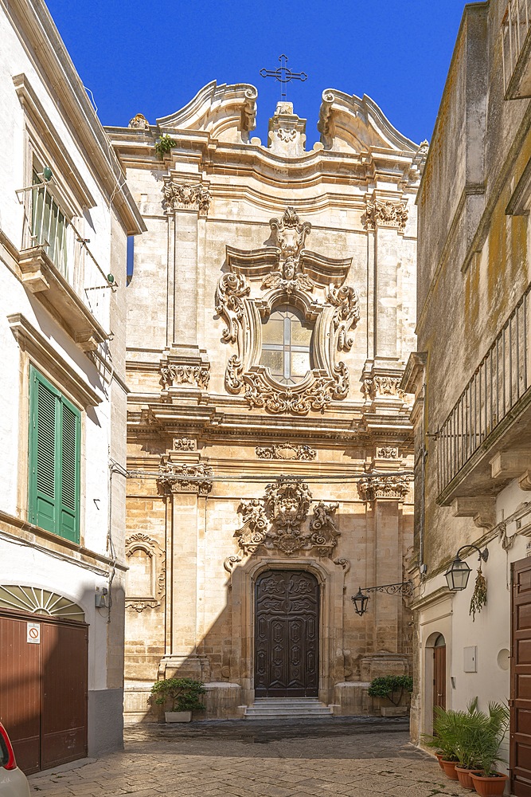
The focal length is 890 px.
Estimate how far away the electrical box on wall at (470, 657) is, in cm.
1011.7
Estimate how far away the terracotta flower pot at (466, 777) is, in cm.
888.3
